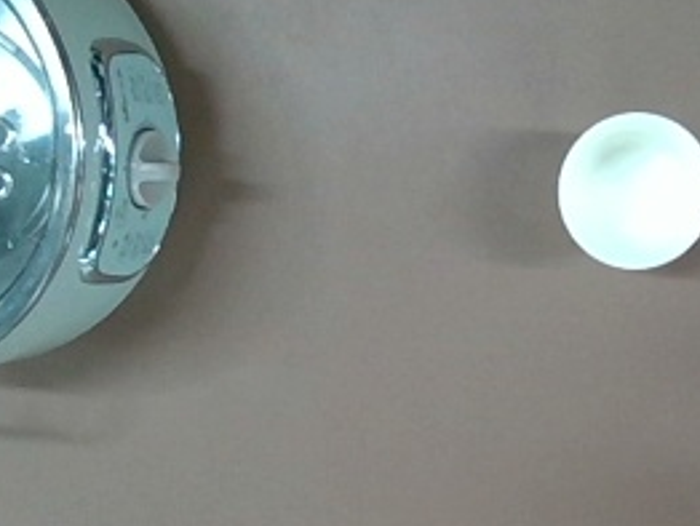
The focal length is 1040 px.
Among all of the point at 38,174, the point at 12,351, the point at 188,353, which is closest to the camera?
the point at 12,351

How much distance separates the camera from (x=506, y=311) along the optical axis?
1.969 feet

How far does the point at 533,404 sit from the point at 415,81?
199 millimetres

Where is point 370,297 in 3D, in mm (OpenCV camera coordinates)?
(13, 21, 616)

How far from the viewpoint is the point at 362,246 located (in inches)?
24.21

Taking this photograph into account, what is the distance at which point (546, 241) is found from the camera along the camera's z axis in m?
0.592

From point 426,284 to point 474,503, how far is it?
0.444 ft

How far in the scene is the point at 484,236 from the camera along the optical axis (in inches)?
23.60

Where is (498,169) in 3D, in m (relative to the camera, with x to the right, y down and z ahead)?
(0.086, -0.053, 0.595)

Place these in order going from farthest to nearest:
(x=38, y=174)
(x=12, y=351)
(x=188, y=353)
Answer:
(x=188, y=353) → (x=38, y=174) → (x=12, y=351)

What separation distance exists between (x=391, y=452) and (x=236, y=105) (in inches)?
8.73

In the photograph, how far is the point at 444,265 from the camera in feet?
1.987

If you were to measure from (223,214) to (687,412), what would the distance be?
29.6 cm

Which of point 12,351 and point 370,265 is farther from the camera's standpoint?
point 370,265

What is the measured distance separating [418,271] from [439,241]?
0.070 feet

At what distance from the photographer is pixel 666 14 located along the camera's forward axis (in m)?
0.568

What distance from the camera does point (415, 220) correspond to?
607mm

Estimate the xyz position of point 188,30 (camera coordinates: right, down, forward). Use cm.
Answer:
(-8.9, -13.1, 62.5)

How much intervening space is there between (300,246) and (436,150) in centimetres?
9.8

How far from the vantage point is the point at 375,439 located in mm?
623

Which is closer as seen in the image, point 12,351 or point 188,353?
point 12,351

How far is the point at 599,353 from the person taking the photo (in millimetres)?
591
